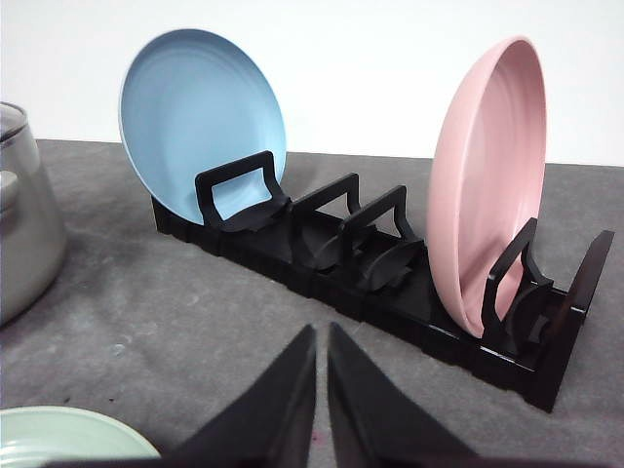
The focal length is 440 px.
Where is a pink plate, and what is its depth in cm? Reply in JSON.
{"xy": [488, 163], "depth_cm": 35.0}
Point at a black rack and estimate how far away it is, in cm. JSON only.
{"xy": [371, 273], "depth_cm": 36.0}
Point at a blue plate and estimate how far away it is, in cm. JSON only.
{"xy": [200, 109], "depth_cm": 46.6}
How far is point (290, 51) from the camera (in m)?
0.665
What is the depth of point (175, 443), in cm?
25.3
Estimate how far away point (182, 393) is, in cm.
28.5
